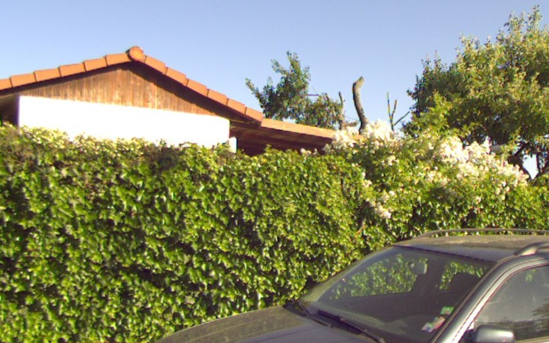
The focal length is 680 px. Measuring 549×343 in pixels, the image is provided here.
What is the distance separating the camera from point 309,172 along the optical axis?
707 cm

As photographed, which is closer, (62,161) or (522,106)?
(62,161)

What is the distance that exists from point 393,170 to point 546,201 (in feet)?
7.43

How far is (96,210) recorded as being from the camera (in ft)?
20.3

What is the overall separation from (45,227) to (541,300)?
4102 millimetres

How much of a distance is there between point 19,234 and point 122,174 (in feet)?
3.35

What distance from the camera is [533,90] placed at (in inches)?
451

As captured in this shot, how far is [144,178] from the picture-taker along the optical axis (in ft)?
20.6

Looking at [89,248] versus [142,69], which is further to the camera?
[142,69]

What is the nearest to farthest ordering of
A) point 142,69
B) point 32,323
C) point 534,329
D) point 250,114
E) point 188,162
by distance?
1. point 534,329
2. point 32,323
3. point 188,162
4. point 142,69
5. point 250,114

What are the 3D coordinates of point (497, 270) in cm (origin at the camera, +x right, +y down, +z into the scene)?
(124, 53, 375)

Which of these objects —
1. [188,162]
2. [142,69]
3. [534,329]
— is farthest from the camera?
[142,69]

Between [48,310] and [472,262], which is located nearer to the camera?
[472,262]

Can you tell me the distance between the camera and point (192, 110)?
11.1m

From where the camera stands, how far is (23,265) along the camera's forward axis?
5940 mm

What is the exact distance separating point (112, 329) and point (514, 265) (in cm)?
393

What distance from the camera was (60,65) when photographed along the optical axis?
10.1 m

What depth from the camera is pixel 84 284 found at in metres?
6.20

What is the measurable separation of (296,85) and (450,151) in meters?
9.91

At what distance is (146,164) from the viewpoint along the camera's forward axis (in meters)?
6.42

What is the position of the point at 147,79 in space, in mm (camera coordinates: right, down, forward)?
(-1962, -1355, 10800)

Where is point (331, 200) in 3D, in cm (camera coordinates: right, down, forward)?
(59, 30, 709)

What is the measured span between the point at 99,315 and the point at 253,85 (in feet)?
40.4
